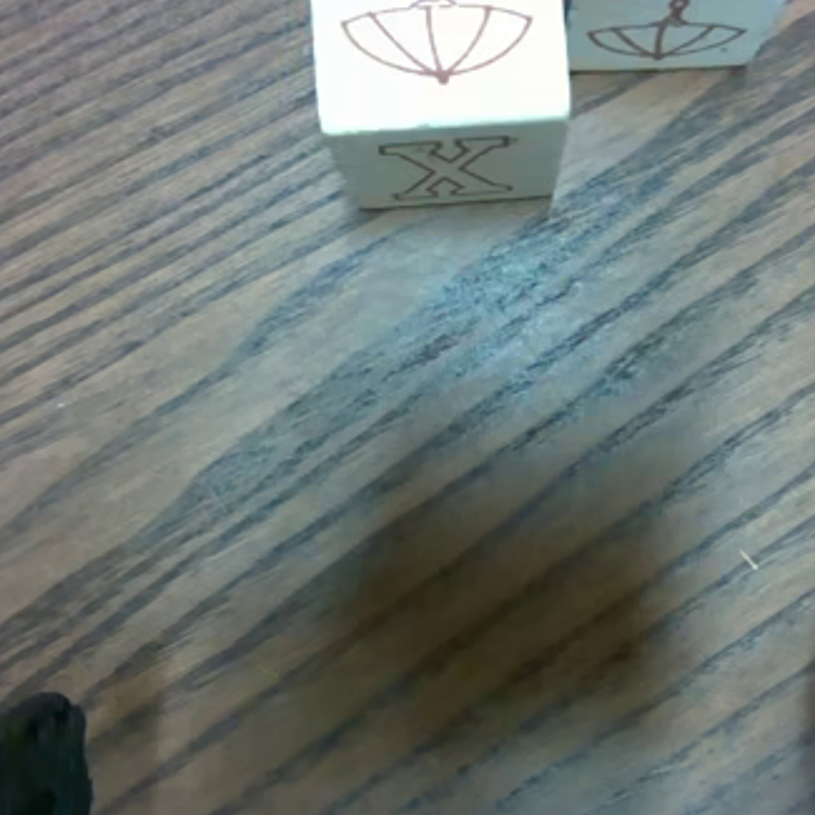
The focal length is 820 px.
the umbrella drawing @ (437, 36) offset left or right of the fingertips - left 0.3 in
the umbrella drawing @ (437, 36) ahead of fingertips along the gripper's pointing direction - 1.3 in
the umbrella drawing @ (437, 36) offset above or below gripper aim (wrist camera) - up 2.9 in
